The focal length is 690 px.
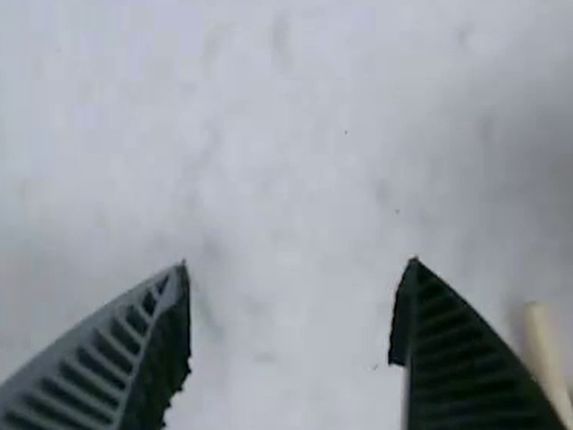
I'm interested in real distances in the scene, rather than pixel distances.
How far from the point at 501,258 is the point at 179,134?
0.095 m

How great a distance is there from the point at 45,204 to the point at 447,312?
5.11 inches

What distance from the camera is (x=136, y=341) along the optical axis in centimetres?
10.6

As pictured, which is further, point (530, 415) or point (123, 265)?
point (123, 265)

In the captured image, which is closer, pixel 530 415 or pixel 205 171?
pixel 530 415

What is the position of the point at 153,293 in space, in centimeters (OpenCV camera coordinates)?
(-2.3, 1.3, 11.8)

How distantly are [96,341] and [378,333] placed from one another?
96 millimetres

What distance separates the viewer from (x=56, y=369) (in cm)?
9.8

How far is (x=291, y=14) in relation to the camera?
0.212 metres

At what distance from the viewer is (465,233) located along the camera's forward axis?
19.0 centimetres

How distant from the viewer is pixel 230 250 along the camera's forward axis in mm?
193

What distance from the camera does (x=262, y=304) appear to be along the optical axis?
0.189 meters

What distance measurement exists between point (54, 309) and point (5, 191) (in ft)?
0.130

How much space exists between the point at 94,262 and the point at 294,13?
9.6 cm

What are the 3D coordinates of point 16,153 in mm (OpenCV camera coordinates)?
(-82, -19, 206)

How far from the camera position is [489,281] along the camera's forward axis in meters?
0.187

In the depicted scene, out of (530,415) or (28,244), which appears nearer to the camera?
(530,415)

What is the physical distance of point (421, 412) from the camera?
0.095m

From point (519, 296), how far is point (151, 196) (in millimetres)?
102

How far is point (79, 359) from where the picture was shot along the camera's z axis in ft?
0.330

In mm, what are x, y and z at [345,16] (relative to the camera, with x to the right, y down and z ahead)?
(18, -61, 210)
